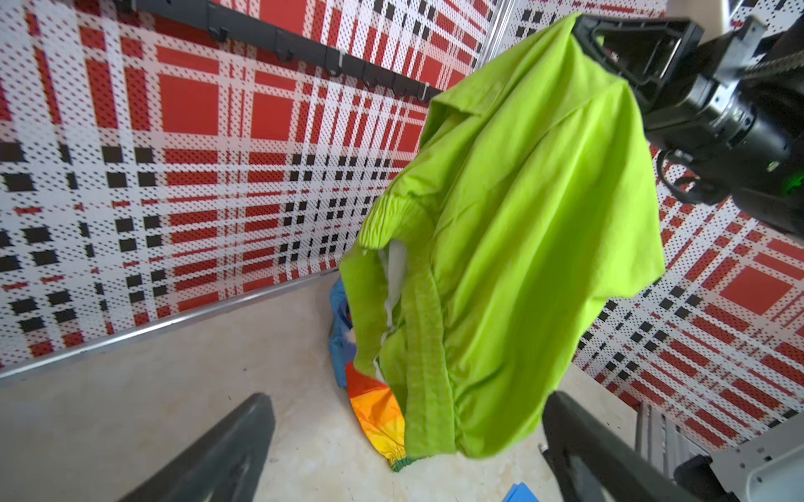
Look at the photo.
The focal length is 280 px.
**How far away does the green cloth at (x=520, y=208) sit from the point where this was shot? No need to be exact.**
19 cm

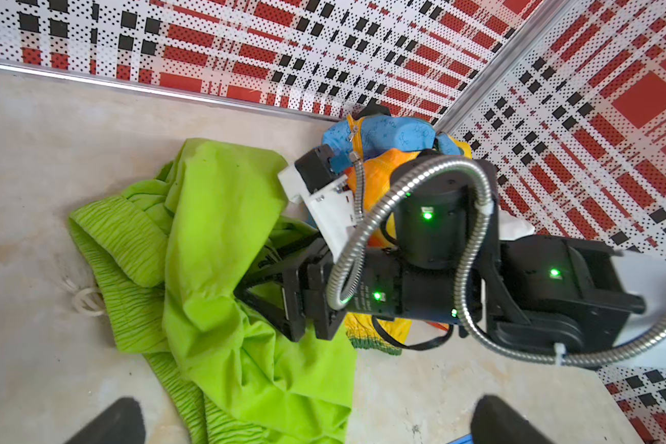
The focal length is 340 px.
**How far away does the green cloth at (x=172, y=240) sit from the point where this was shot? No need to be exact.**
28 cm

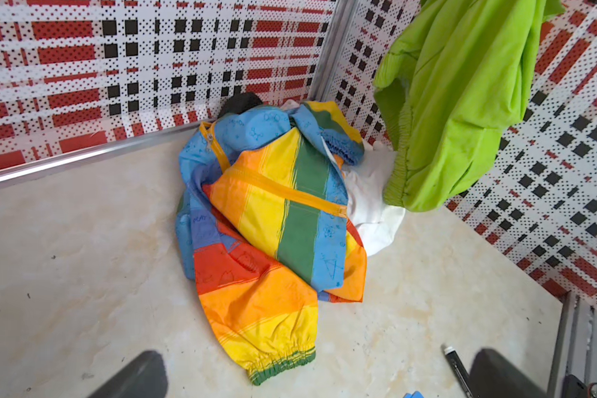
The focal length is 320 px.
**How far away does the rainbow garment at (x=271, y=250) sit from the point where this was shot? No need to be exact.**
43 cm

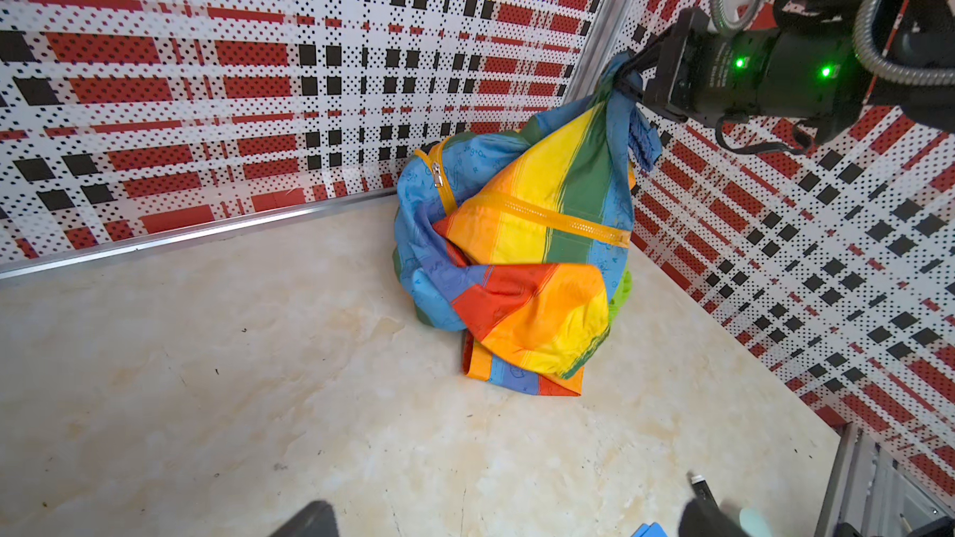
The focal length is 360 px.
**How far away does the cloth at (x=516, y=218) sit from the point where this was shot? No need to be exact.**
39 cm

